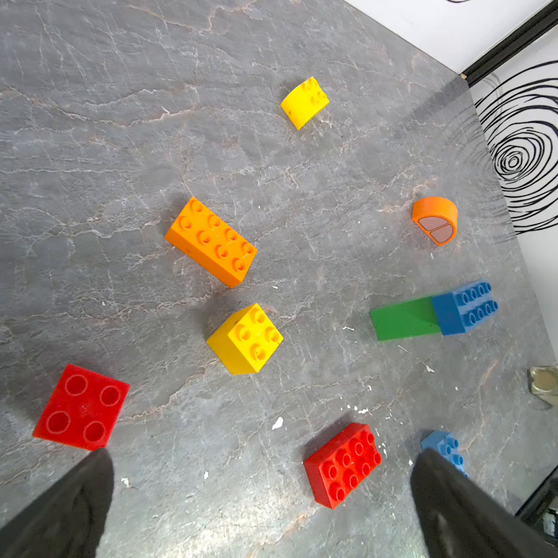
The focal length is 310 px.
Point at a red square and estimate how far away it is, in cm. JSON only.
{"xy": [80, 415], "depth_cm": 14.6}
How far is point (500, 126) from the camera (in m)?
0.684
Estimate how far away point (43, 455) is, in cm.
16.6
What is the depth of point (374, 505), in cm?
27.5
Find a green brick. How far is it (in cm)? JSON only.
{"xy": [403, 320], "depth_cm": 30.2}
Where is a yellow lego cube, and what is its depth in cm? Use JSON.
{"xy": [248, 338], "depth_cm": 20.2}
